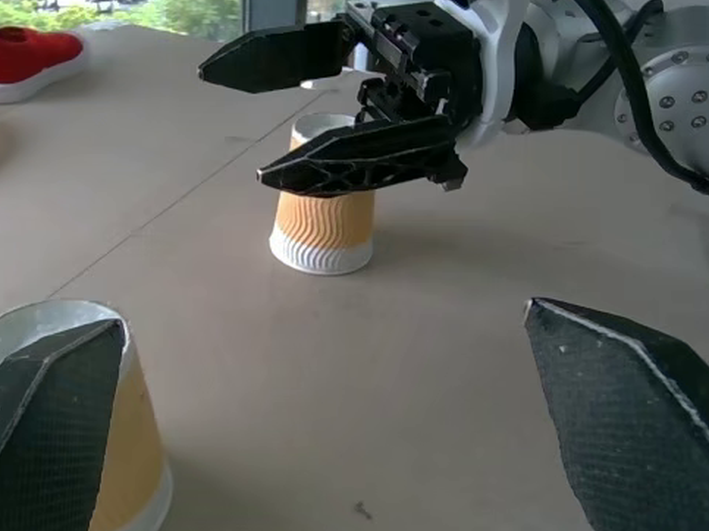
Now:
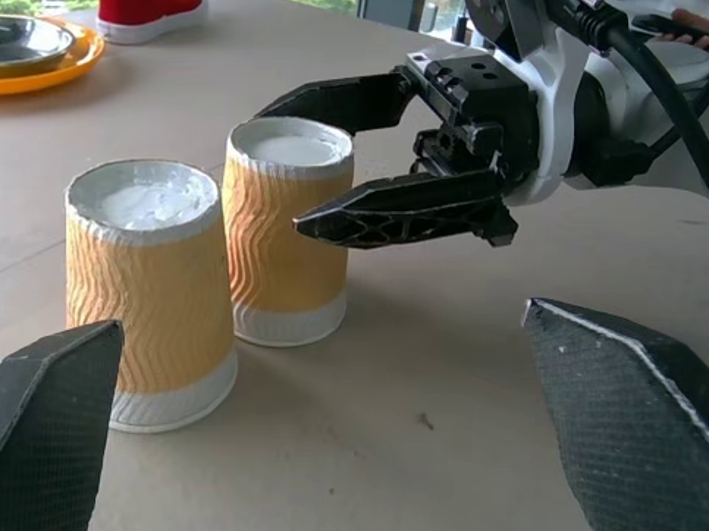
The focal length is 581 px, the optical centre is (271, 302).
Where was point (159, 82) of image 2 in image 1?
[46, 145]
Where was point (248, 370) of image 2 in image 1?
[183, 480]
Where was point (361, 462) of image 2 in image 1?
out of view
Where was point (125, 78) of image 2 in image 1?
[9, 145]
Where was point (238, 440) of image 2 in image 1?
out of view
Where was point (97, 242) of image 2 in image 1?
hidden
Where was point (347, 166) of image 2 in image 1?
moved
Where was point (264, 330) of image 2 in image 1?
[192, 436]
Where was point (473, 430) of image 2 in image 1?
[407, 512]
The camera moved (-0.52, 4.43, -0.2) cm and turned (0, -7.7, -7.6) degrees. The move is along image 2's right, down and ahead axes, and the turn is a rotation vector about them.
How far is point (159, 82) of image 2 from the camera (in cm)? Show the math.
Same point in image 1: (46, 145)
Lens distortion: small
Corrected for the turn = (46, 145) rotated by (0, 7.7, 7.6) degrees = (153, 129)
Shift in y = 129 - 82 = 47 px
Pixels from centre = 129 - 302 = -173 px
Depth = (focal length · move down - pixels from centre · move ahead) / shift = (581 · 4.43 - (-173) · (-0.2)) / 47 = (2573.83 - 34.6) / 47 = 2539.23 / 47 = 54.0 cm
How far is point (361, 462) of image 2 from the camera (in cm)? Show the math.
Same point in image 1: out of view, so can't triangulate
Estimated depth ≈ 21.7 cm
